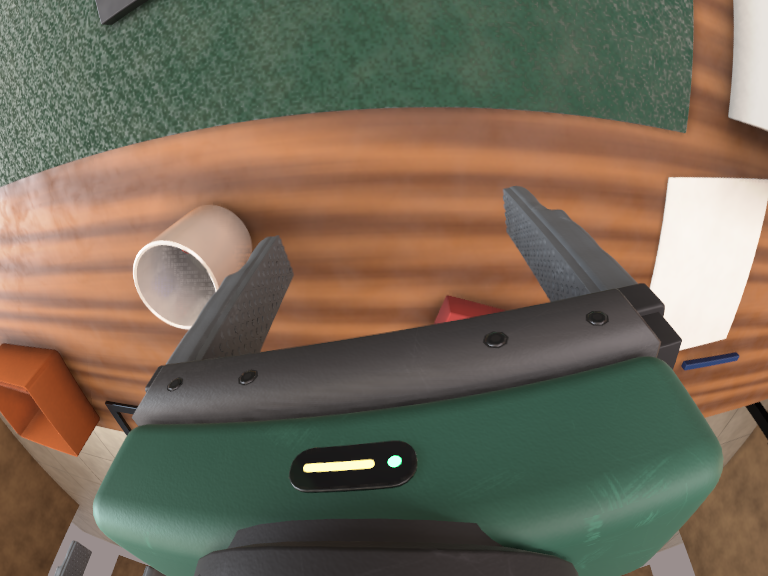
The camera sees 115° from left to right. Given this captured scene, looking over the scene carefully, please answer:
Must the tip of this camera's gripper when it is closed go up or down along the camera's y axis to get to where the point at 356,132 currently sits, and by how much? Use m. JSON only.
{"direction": "up", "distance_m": 0.111}

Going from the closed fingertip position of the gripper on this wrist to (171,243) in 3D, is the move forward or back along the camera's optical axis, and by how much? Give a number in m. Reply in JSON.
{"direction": "forward", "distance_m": 0.089}

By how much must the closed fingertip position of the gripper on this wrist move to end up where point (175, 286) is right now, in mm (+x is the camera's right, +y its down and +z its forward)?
(-215, 25, 163)

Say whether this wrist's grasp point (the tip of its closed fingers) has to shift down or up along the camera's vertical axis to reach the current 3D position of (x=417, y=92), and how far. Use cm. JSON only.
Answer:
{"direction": "up", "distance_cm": 13.8}

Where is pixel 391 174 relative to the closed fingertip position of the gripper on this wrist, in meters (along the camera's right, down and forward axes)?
(0.002, -0.077, 0.154)

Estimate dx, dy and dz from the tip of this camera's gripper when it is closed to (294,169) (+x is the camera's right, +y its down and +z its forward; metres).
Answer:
(-0.088, -0.083, 0.153)

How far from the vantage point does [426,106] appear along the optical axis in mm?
299

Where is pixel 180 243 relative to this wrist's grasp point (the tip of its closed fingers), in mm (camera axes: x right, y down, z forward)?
(-168, -9, 91)

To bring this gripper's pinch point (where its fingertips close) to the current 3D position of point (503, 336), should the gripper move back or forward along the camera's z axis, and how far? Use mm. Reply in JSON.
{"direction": "back", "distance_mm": 116}

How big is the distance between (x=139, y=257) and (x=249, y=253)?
4.55 inches

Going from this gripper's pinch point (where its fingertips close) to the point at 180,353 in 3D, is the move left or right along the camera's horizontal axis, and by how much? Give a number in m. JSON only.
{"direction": "left", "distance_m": 0.069}

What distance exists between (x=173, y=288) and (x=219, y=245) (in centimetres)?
8.5

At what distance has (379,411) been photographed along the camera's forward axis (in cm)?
6.0

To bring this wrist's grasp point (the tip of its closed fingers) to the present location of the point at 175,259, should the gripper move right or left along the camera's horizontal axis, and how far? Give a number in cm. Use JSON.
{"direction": "left", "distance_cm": 22.2}

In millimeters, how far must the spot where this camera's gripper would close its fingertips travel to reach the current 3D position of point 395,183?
173

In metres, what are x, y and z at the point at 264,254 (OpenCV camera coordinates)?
(-0.054, -0.015, 0.166)

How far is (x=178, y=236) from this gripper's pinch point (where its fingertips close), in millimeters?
201

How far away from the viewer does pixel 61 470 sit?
2483 mm

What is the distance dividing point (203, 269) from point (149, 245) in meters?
0.116

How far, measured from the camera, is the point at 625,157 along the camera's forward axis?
12.35 inches
